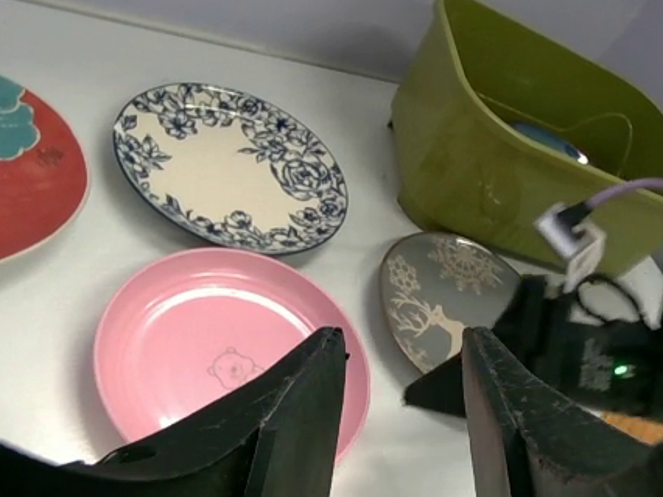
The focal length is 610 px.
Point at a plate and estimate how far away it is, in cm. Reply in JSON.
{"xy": [218, 159], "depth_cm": 56.7}
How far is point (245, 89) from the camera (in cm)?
66.6
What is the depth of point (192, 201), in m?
0.519
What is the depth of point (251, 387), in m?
0.103
